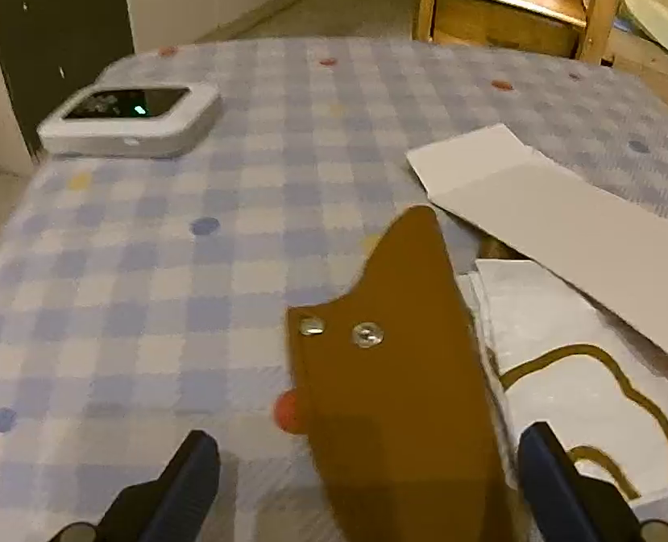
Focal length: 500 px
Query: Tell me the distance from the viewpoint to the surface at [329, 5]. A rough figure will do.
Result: Estimated at 69 inches.
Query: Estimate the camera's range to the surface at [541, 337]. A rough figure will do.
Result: Around 6 inches.
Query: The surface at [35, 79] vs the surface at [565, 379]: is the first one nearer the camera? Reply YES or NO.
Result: NO
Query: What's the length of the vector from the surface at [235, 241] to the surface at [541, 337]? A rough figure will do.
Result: My estimate is 5 inches.
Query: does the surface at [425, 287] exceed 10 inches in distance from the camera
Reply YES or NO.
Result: NO
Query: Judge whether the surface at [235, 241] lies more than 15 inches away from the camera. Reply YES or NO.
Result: NO
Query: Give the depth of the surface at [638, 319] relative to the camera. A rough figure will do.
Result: Around 6 inches.
